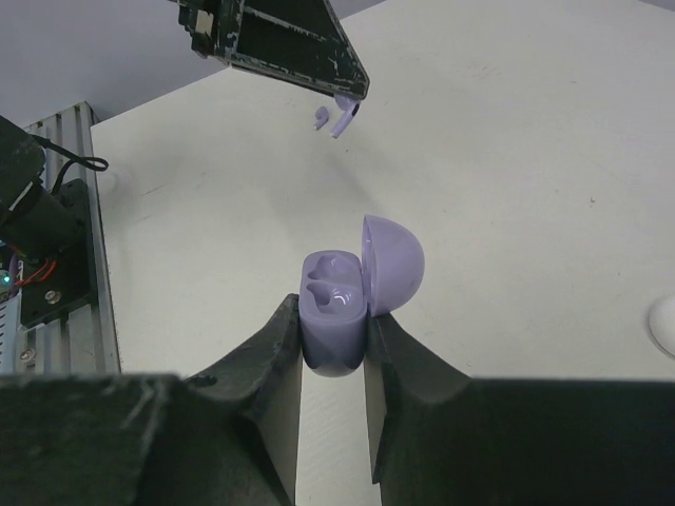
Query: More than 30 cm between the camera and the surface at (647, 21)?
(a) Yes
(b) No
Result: (a)
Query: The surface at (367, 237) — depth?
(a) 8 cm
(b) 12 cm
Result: (b)
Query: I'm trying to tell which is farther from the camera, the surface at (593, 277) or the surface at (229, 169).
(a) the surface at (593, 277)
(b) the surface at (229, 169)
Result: (b)
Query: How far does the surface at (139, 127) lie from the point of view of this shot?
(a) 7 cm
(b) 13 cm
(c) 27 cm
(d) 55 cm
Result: (d)
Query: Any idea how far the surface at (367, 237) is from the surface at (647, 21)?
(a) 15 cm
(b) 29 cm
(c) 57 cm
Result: (c)
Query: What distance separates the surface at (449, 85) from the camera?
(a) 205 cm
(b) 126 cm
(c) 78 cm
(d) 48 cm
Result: (d)
